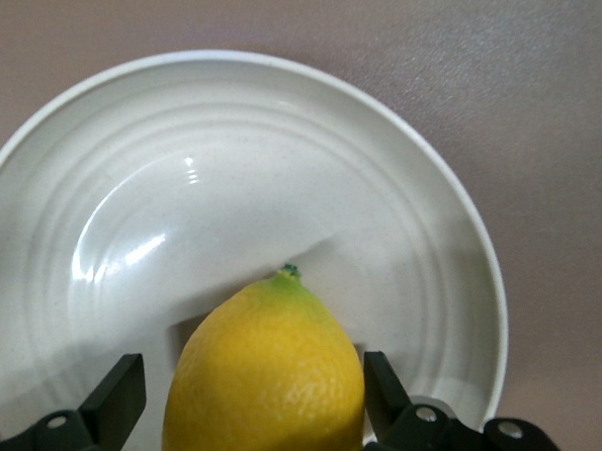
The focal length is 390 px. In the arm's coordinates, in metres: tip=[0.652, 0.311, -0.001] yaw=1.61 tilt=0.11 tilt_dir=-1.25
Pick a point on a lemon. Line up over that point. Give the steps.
Lemon: at (266, 372)
Going straight down, the gripper lands at: (255, 359)
Gap right in the image ~ 0.012 m
Gap up in the image ~ 0.026 m, ignoring height (the point only appears below the landing spot because of the viewpoint)
Image right, in the arm's axes = (cos(yaw), sin(yaw)) = (cos(1.61), sin(1.61)) = (-0.039, 0.999)
Image up, in the arm's axes = (-sin(yaw), cos(yaw)) = (-0.999, -0.039)
Move = gap right * image right + gap up * image up = 0.012 * (-0.039, 0.999) + 0.026 * (-0.999, -0.039) = (-0.026, 0.011) m
New position = tip + move = (0.652, 0.311) + (-0.026, 0.011) = (0.626, 0.322) m
Length of the move = sqrt((-0.026)**2 + 0.011**2) = 0.028 m
Lined up to begin with (within 0.02 m)? 0.028 >= 0.02, so no
